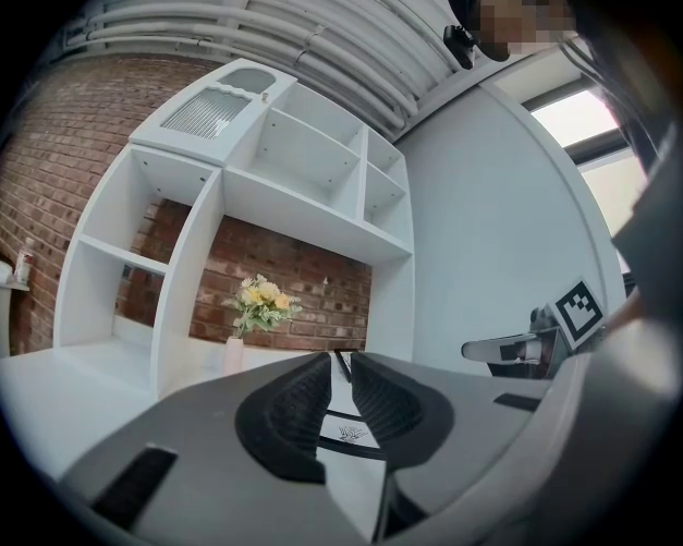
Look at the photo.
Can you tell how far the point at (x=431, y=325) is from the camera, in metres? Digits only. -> 0.79
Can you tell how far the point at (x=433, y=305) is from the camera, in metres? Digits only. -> 0.81
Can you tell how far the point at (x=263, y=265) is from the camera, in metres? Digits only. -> 0.60
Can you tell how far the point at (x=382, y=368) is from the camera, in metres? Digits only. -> 0.08
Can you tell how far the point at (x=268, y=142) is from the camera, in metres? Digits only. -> 0.50
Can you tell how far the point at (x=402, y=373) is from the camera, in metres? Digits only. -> 0.07
